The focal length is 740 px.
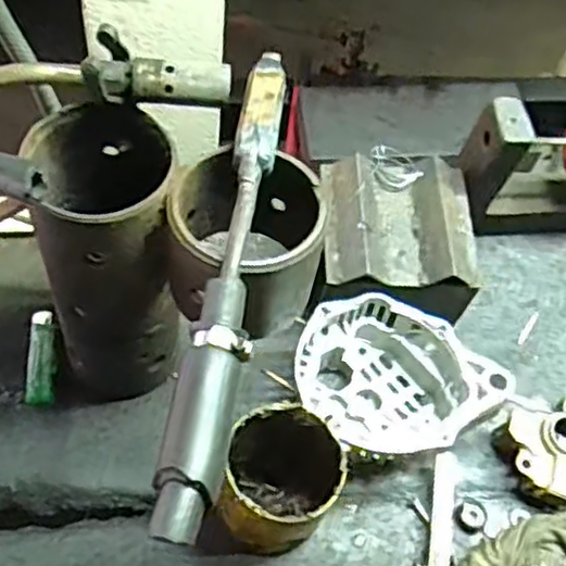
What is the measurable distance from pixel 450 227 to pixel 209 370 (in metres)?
0.31

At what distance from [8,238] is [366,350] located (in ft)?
1.06

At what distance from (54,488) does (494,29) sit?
206.6 cm

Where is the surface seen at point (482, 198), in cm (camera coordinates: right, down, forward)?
(16.7, -7.1, 63.8)

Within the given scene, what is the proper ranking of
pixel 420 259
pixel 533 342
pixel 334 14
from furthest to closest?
pixel 334 14, pixel 533 342, pixel 420 259

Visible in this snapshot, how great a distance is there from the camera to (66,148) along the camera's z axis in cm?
45.6

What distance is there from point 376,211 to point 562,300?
0.20m

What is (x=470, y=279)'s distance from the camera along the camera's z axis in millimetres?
573

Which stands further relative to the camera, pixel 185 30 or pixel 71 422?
pixel 185 30

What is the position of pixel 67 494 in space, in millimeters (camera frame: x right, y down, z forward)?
(-163, 160, 544)

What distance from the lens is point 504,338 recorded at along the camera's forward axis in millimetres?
648

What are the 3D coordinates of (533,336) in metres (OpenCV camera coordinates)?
(0.214, 0.046, 0.653)

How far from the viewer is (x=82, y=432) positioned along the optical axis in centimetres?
56.1

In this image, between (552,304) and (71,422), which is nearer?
(71,422)

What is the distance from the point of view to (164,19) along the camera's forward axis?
678 millimetres

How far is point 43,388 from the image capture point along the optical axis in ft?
1.86

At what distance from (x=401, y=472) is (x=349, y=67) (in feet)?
2.95

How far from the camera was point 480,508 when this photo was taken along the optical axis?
0.56 m

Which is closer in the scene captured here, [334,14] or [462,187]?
[462,187]

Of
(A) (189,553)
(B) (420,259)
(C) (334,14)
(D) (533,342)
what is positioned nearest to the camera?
(A) (189,553)

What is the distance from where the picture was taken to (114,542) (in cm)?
52.6

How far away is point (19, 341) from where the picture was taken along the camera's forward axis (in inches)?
23.32

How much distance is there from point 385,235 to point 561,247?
0.21 m
